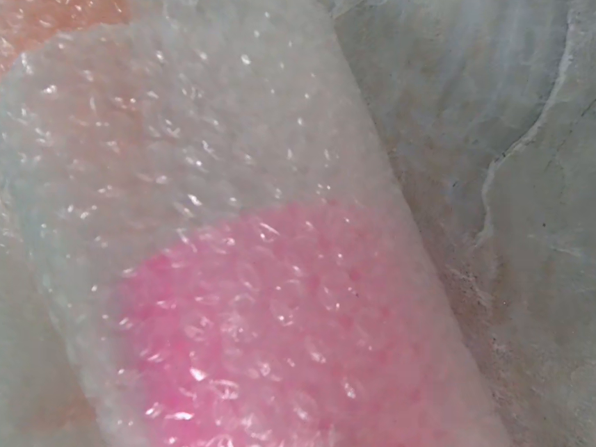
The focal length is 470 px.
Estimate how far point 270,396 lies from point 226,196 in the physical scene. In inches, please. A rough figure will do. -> 2in.
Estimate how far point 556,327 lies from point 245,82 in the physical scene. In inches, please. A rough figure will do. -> 5in.
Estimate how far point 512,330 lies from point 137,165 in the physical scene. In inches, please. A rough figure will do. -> 5in.
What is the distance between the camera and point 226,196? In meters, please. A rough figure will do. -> 0.12m.
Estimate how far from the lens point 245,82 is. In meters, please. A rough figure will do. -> 0.14m.
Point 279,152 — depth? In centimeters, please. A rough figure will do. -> 14cm.
